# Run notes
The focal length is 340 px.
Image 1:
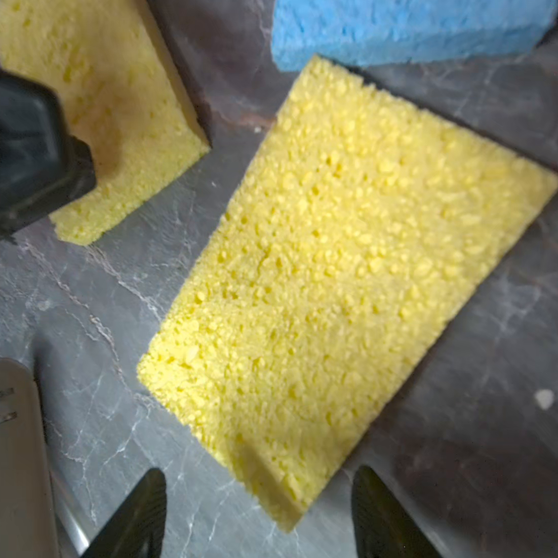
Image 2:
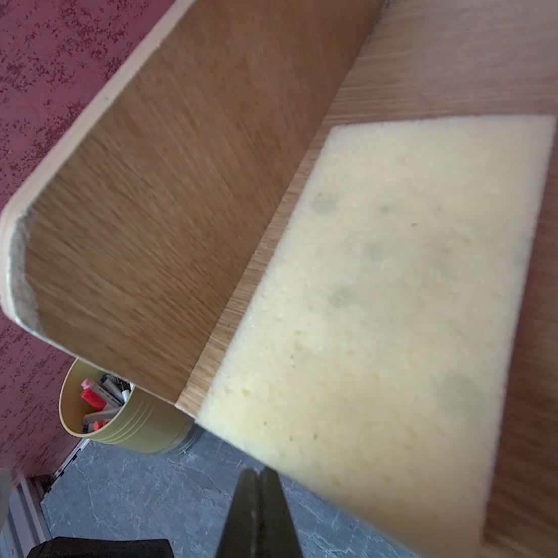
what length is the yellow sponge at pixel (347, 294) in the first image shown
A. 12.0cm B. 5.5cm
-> A
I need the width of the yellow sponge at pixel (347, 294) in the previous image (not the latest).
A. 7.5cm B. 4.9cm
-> A
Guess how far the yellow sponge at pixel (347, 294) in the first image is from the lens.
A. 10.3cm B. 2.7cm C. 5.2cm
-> A
